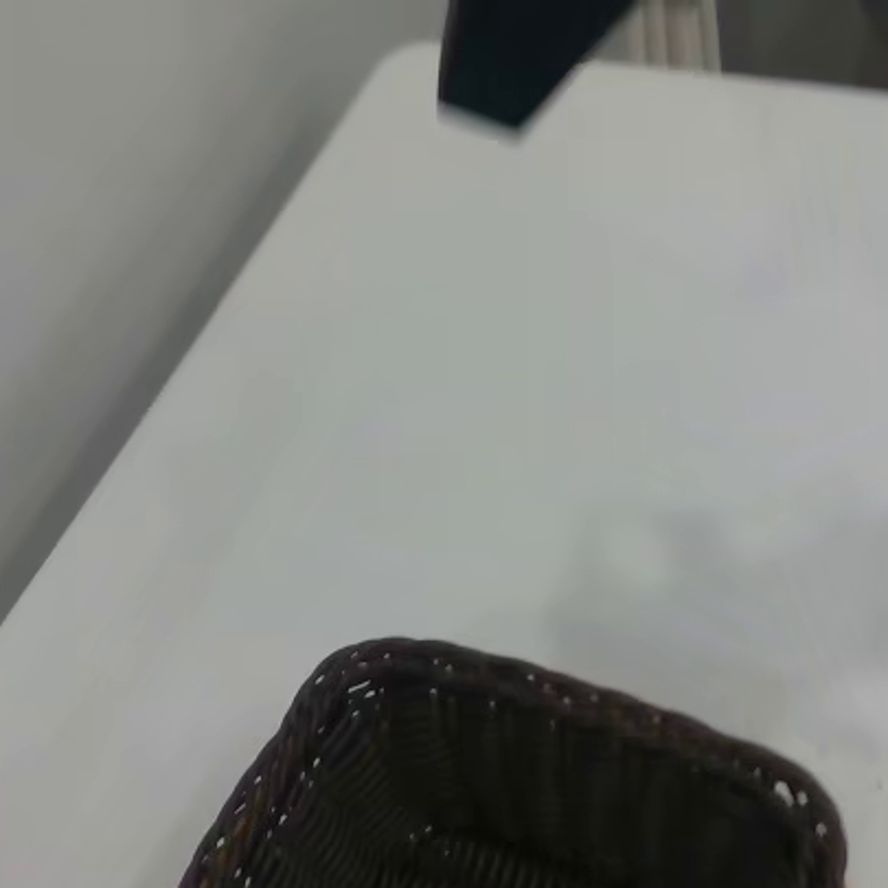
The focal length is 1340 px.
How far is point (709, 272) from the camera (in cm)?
80.8
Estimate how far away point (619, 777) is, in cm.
51.9
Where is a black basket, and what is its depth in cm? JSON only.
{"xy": [520, 878], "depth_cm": 57.4}
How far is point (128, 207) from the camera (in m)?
0.88
